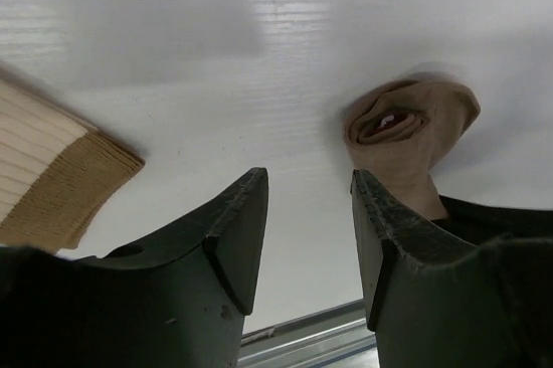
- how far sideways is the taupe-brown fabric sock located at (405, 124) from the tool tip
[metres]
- Roughly 0.052m to the right for the taupe-brown fabric sock located at (405, 124).
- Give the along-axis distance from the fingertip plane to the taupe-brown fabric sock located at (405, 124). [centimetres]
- Still 6.4cm.
